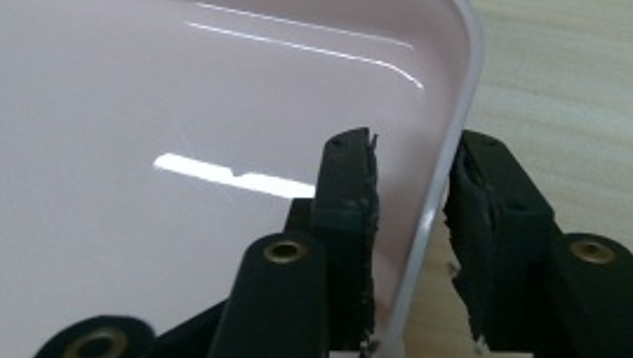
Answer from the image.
- Estimate the camera's range to point (304, 60). Roughly is fine.
- 0.17 m
- Need to know how much deeper point (561, 130) is than point (622, 305). Roughly is fine.
- 0.13 m
- Depth to point (48, 69), please. Roughly is fine.
- 0.20 m
- What's the range from the camera to point (222, 133)? Roughly is fine.
- 0.18 m
- Estimate the camera's range to point (596, 128). Roughly is fine.
- 0.18 m
- How far off is point (535, 57) from whoever took this picture? Roughly is fine.
- 0.19 m
- how far away is point (304, 60) from point (596, 128)
Roughly is fine.
- 0.11 m
